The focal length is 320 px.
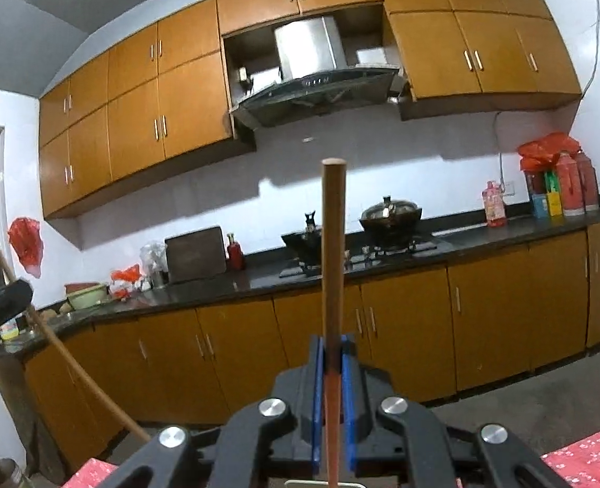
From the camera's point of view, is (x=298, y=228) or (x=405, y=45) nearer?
(x=405, y=45)

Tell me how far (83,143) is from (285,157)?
4.448ft

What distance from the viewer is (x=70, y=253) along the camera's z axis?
6.868ft

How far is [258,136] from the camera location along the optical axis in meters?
1.907

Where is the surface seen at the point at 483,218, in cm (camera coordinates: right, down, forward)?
(108.3, -16.7, 170.4)

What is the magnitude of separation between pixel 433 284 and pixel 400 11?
142.9 centimetres

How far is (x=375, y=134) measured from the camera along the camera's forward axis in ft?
5.882

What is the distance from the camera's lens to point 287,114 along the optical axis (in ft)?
5.585

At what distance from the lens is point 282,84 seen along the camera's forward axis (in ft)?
4.562

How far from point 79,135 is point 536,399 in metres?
3.021

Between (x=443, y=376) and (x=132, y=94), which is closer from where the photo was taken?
(x=443, y=376)

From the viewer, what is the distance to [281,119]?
1.796 metres

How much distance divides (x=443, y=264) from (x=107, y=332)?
1.772 meters

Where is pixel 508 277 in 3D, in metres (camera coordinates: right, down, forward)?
(0.914, 0.139, 1.206)

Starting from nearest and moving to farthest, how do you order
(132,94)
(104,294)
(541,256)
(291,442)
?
(291,442)
(541,256)
(132,94)
(104,294)

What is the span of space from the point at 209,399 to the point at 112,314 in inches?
27.41

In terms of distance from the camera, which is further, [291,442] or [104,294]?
[104,294]

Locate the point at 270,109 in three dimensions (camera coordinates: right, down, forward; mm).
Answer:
(-163, -703, 1597)

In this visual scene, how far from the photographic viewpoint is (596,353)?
1153 millimetres

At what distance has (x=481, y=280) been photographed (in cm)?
122.8

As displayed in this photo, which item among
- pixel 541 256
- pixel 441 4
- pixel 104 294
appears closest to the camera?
pixel 541 256

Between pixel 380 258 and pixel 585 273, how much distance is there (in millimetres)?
1073

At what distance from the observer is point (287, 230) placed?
191.9 cm
